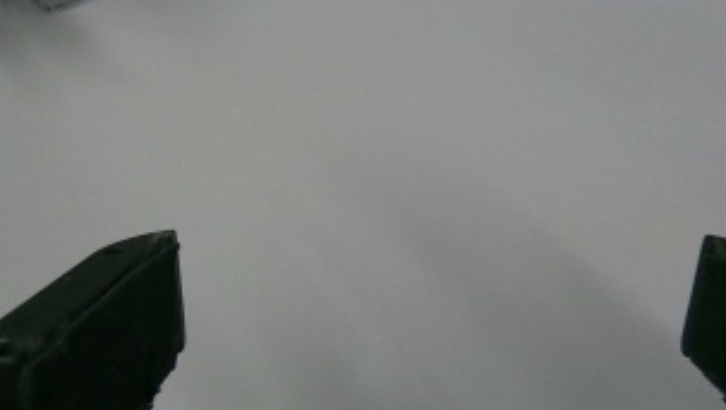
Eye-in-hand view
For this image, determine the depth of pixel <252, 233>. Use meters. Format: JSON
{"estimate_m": 0.194}

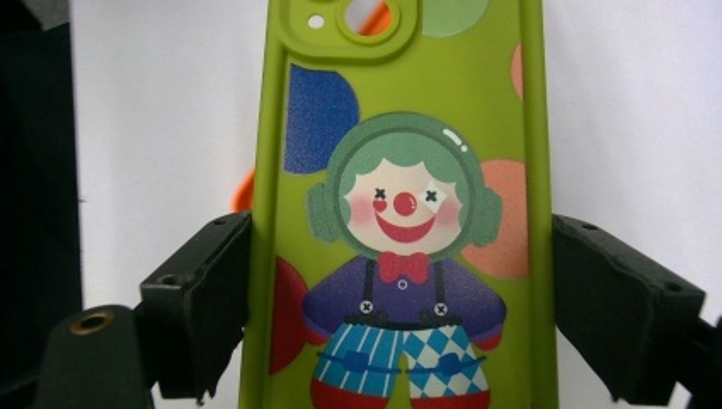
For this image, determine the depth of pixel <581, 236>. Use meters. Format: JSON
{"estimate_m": 0.071}

